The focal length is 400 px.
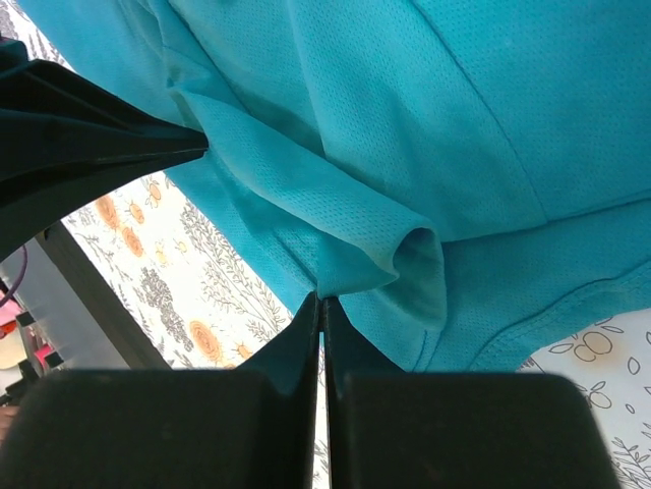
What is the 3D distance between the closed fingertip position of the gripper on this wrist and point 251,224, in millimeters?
65

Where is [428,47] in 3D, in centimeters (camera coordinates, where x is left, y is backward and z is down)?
(-3.2, -12.2, -6.2)

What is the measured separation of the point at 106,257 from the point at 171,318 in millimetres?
108

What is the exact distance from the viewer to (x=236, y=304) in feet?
0.897

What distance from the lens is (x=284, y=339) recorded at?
3.87 inches

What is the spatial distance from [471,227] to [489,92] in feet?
0.143

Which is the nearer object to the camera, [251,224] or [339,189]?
[339,189]

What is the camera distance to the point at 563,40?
0.103 m

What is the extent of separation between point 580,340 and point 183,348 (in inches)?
12.78

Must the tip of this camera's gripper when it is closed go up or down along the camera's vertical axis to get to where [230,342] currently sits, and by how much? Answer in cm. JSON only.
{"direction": "down", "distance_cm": 5.2}

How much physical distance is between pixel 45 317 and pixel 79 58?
0.659 m

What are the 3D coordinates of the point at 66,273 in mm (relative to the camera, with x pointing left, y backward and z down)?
(340, -518, 32)

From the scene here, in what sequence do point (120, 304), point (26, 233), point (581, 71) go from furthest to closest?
1. point (120, 304)
2. point (26, 233)
3. point (581, 71)

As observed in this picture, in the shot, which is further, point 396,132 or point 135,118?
point 135,118

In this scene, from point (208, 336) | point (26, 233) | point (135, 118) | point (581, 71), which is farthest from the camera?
point (208, 336)

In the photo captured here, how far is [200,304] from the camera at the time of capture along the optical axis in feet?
1.010

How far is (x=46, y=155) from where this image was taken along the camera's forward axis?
0.143 meters

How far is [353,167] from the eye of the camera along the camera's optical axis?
5.73 inches

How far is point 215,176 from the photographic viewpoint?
0.217 metres

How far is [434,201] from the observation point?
0.140 meters

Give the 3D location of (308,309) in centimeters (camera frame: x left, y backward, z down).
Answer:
(0.5, -12.5, 1.9)

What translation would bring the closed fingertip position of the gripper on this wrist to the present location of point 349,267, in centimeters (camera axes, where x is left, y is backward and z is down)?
(-1.0, 0.0, -1.2)

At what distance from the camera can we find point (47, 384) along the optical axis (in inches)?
1.32

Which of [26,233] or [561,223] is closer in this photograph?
[561,223]

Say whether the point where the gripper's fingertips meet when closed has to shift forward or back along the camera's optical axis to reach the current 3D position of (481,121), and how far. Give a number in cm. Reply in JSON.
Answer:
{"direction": "back", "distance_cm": 2.6}

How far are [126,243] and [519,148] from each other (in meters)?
0.331

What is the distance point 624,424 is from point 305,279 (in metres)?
0.129
